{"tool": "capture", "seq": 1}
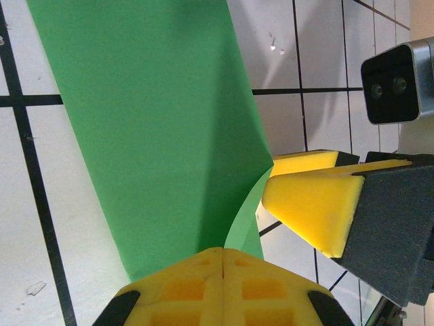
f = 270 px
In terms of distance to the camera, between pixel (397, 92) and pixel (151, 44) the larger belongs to pixel (397, 92).
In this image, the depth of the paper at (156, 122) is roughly 0.13 m.
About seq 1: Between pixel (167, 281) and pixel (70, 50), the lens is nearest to pixel (167, 281).
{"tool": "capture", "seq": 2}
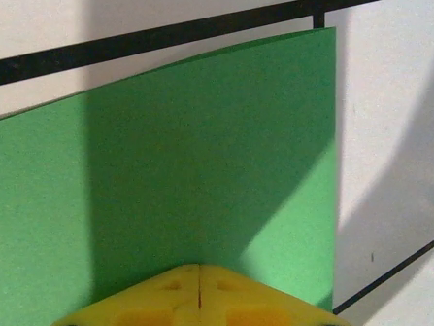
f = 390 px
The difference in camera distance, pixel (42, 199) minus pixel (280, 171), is -0.03 m.
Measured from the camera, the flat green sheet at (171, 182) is 0.08 m away.
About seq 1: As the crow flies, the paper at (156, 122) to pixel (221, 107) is 0.04 m.
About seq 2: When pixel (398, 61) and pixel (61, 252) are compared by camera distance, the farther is pixel (398, 61).
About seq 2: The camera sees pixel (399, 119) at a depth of 0.12 m.
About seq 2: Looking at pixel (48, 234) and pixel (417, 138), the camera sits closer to pixel (48, 234).
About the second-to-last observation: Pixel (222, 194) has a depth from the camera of 0.15 m.
